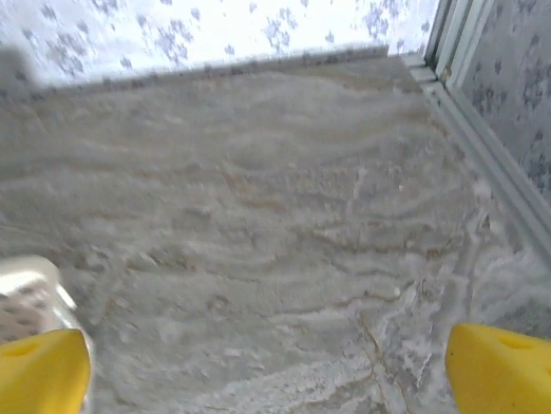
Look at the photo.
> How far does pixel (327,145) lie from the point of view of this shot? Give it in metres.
0.380
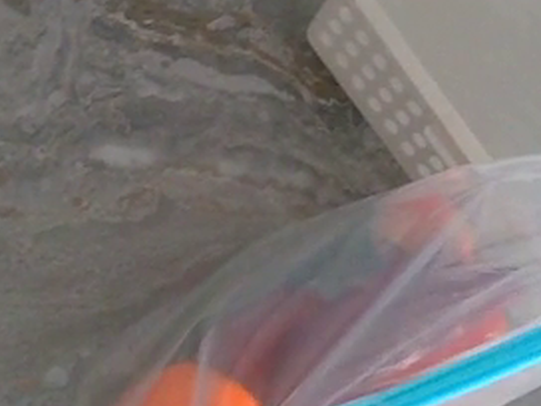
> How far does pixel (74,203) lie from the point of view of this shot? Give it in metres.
0.385
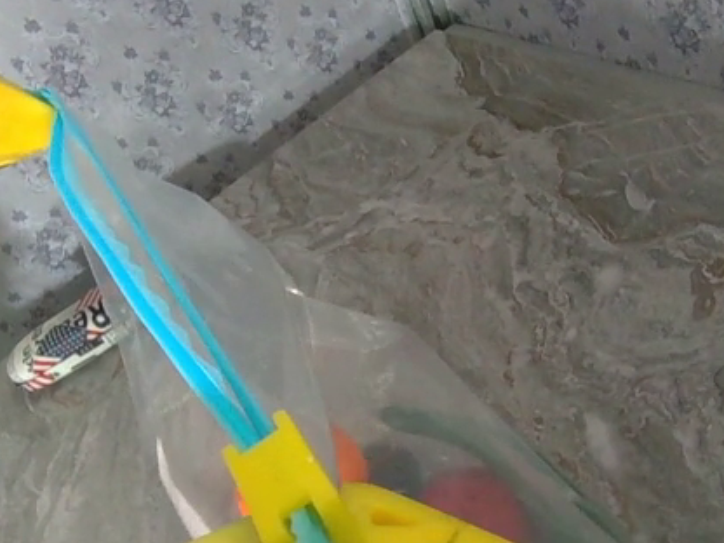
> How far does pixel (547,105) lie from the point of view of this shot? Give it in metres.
0.562
